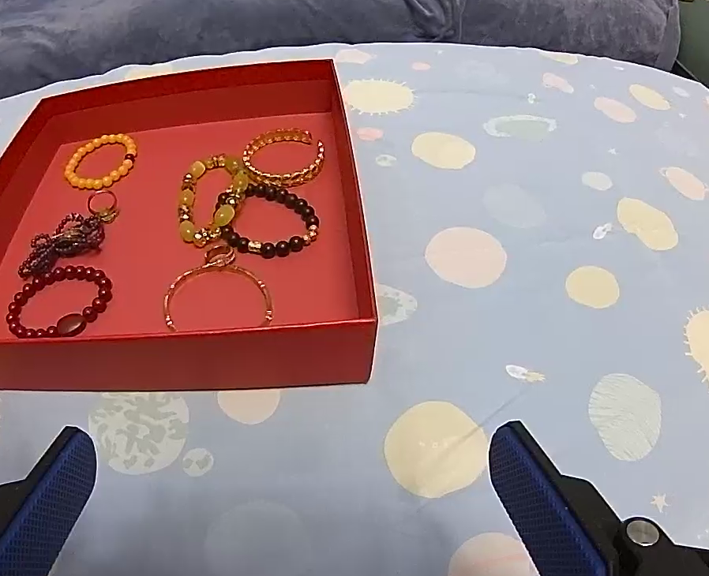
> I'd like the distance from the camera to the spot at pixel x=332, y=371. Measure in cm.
21.5cm
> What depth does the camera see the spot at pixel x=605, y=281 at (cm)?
27.0cm
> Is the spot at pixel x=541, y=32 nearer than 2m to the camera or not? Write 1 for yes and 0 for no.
1
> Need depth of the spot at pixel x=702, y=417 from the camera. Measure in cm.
21.1cm
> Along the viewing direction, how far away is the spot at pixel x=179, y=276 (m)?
0.260m
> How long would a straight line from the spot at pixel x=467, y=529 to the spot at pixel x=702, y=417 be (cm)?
15.0cm
